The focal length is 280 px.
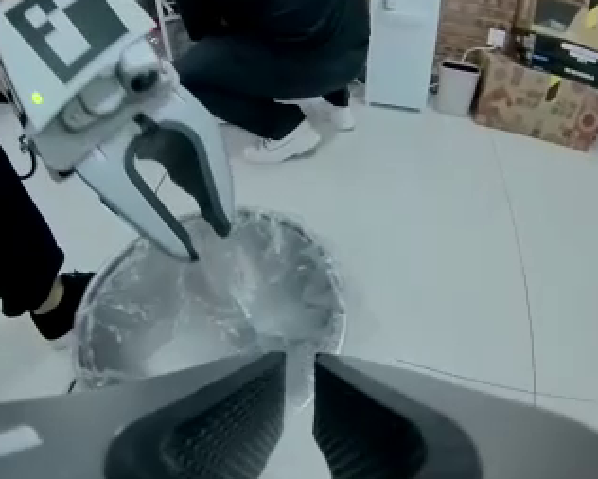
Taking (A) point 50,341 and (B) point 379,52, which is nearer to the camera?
(A) point 50,341

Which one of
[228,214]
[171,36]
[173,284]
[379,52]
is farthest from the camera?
[171,36]

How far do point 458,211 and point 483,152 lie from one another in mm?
440

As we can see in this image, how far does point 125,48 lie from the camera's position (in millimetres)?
125

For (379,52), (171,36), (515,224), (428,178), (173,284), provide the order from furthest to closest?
(171,36), (379,52), (428,178), (515,224), (173,284)

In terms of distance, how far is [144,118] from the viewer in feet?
0.54

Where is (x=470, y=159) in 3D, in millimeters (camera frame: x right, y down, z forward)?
(636, -287, 935)

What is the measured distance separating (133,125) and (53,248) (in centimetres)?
49.3

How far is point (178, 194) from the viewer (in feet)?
2.84

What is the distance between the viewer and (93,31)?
0.11 metres

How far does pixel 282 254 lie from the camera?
0.983 ft

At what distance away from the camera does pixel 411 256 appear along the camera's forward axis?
0.64m

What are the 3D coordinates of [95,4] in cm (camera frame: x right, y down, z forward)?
(-11.0, -12.3, 10.4)

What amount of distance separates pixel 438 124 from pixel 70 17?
1376mm

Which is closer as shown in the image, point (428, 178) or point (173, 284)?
point (173, 284)

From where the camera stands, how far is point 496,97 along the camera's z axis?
104.3 cm

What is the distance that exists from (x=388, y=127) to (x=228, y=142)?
2.248 feet

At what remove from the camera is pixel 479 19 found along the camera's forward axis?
111.1 cm

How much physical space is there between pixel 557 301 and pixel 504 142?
0.82 m

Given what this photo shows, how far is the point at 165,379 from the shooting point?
0.255ft

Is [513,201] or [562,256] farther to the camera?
[513,201]

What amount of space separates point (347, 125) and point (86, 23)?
3.774 feet

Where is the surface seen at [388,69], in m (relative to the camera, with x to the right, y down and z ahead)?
(0.422, -0.792, 1.163)
